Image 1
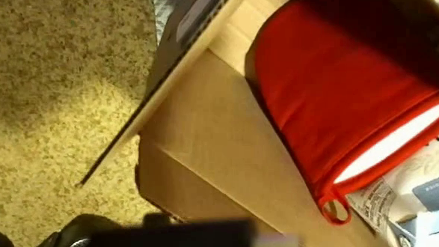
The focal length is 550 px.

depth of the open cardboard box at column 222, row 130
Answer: Roughly 43.2 cm.
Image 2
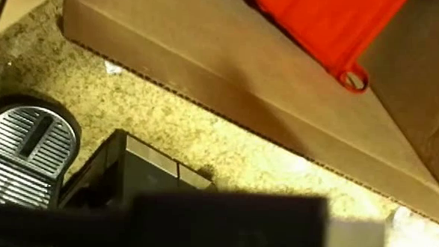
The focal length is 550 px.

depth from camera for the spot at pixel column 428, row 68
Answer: Roughly 47.4 cm.
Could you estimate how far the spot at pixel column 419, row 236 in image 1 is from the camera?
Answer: Roughly 40.9 cm.
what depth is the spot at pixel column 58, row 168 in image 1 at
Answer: Roughly 65.3 cm.
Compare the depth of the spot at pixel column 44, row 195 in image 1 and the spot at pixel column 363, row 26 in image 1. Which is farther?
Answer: The spot at pixel column 44, row 195 in image 1.
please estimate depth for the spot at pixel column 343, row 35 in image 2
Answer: Roughly 48.4 cm.
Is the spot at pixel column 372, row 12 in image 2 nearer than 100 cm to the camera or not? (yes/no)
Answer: Yes.
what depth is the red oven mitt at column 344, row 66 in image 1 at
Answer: Roughly 46.2 cm.
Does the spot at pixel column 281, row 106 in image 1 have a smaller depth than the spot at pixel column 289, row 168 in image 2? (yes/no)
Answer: Yes.
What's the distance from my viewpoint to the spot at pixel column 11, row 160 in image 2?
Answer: Roughly 58.3 cm.
